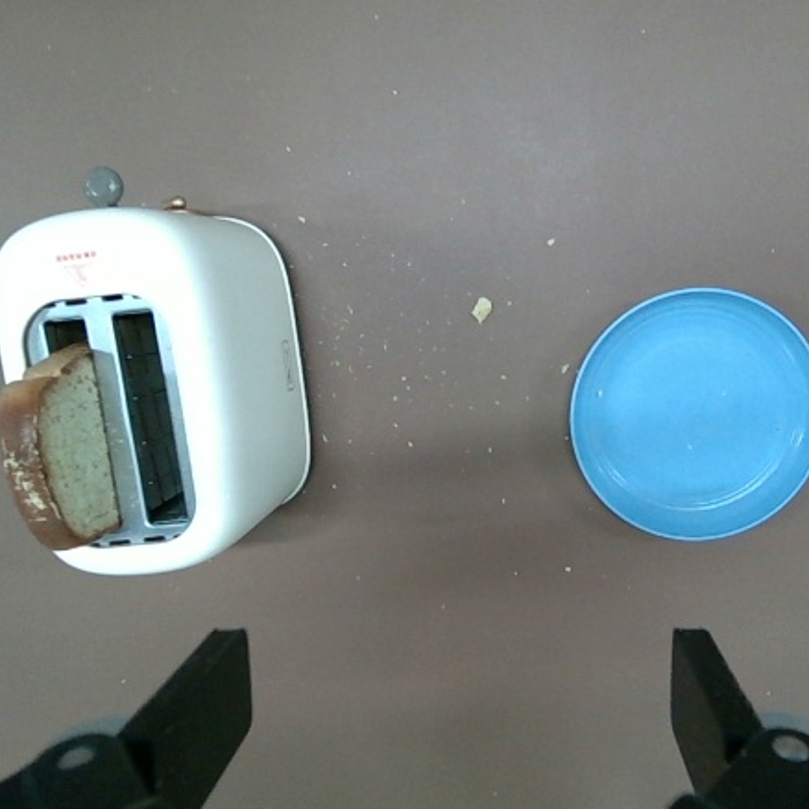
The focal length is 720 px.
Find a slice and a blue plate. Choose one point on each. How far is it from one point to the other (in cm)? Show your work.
Slice: pixel (56, 462), depth ≈ 37.5 cm
Blue plate: pixel (697, 420), depth ≈ 56.9 cm
Gap across the image ≈ 38.9 cm
Depth gap = 56.9 − 37.5 = 19.4 cm
Total distance = √(gap across the image² + depth gap²) = √(38.9² + 19.4²) = 43.5 cm
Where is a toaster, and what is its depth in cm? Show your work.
Location: (176, 296)
Edge pixels: (128, 208), (181, 568)
Span in the image = √((181 − 128)² + (568 − 208)²) = 364 px
True span ≈ 21.5 cm
Depth = focal length × true span ÷ span in the image = 720 × 21.5 ÷ 364 = 42.5 cm
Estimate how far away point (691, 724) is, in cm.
13.3
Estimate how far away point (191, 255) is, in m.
0.416
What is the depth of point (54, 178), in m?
0.560
